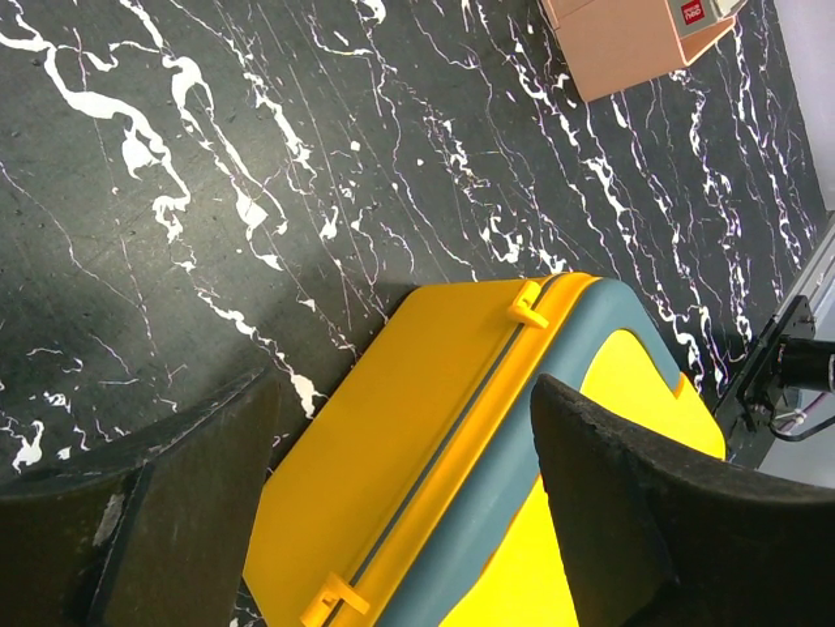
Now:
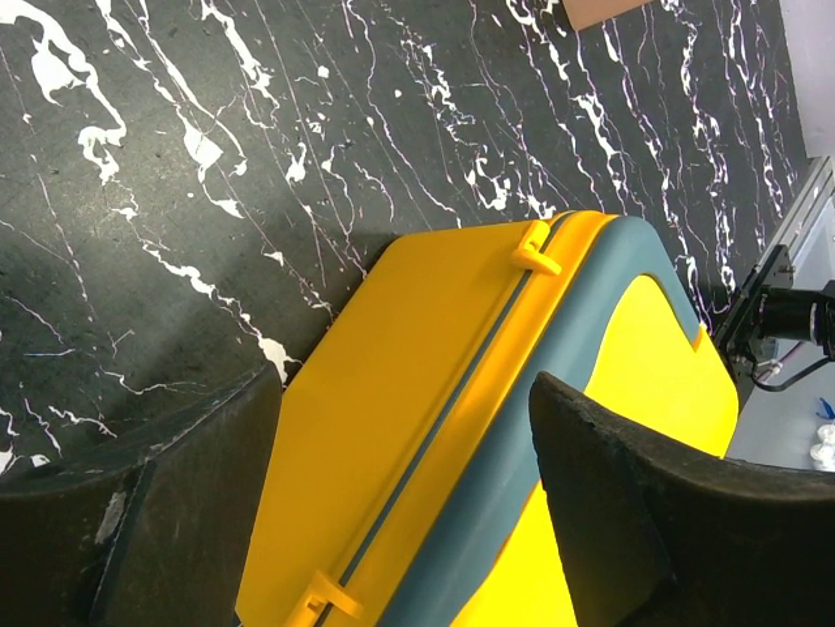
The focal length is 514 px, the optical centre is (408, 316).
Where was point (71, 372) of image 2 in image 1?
[134, 399]
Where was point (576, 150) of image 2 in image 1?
[585, 208]
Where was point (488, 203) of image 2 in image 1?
[501, 256]
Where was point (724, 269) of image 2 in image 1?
[740, 319]
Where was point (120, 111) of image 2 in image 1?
[187, 183]
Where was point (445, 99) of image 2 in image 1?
[462, 166]
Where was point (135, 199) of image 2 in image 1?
[194, 254]
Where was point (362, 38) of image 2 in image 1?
[389, 117]
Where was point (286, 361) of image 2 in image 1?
[314, 395]
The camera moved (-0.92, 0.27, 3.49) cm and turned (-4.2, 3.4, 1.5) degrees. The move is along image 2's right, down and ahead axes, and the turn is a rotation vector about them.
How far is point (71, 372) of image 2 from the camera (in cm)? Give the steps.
In image 1: (134, 399)
Lens distortion: small
With the camera's turn undone = (134, 399) rotated by (4.2, -3.4, -1.5) degrees = (98, 371)
Disparity in x = 98 - 71 = 27 px
Pixels from centre = 98 - 408 = -310 px
Depth = (focal length × move right - pixels from centre × move ahead) / disparity = (514 × (-0.92) - (-310) × 3.49) / 27 = (-472.88 - (-1081.9)) / 27 = 609.02 / 27 = 22.6 cm
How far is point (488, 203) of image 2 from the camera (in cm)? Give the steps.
In image 1: (501, 256)
Lens distortion: small
With the camera's turn undone = (501, 256) rotated by (4.2, -3.4, -1.5) degrees = (469, 216)
Disparity in x = 469 - 488 = -19 px
Pixels from centre = 469 - 408 = 61 px
Depth = (focal length × move right - pixels from centre × move ahead) / disparity = (514 × (-0.92) - 61 × 3.49) / (-19) = (-472.88 - 212.89) / (-19) = -685.77 / (-19) = 36.1 cm
